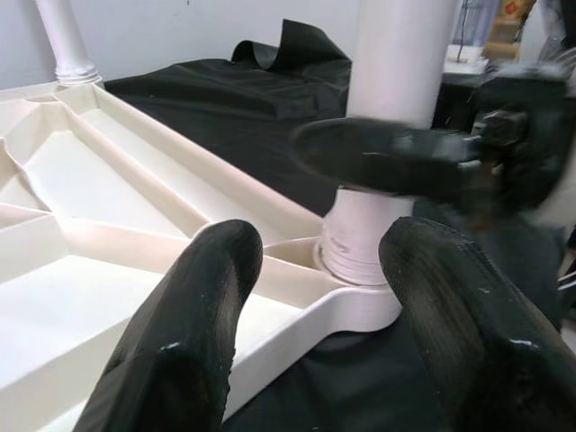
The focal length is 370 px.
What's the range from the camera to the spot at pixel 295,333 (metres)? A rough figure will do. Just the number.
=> 0.16
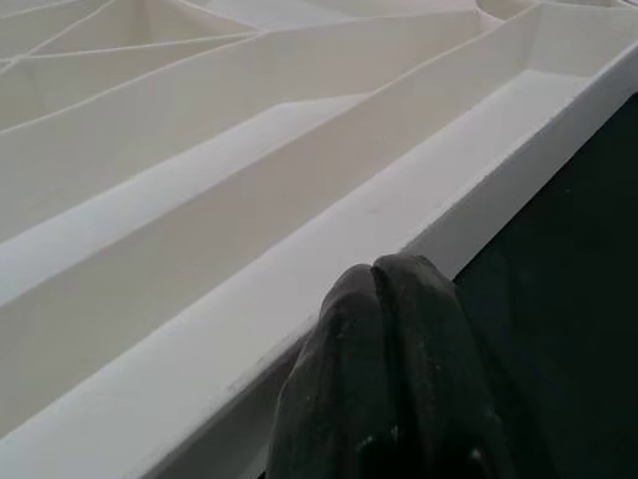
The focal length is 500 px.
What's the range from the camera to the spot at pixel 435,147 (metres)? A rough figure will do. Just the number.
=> 0.18
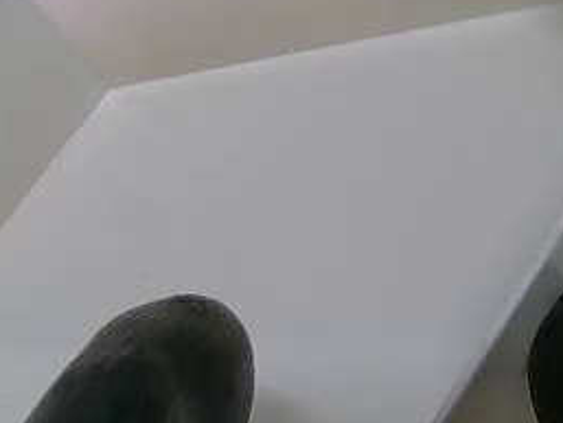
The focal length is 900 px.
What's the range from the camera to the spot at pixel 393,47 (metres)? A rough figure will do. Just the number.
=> 0.16
